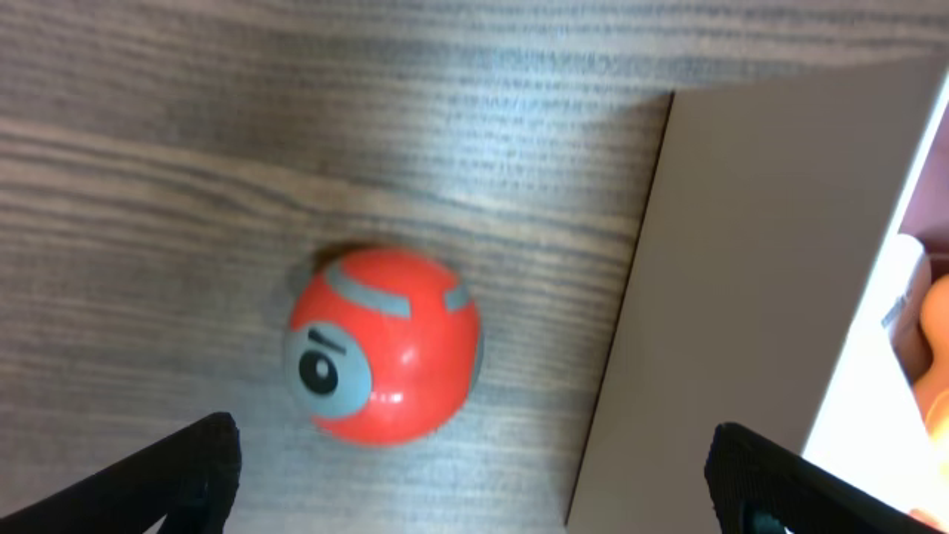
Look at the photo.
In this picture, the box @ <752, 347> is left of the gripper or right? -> right
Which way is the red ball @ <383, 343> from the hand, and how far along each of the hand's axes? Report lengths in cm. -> left: 2.2, up: 0.2, forward: 2.9
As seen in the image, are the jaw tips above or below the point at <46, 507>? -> above
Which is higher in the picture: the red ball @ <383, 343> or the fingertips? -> the red ball @ <383, 343>
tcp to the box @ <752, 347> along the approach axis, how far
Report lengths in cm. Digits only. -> 3.0
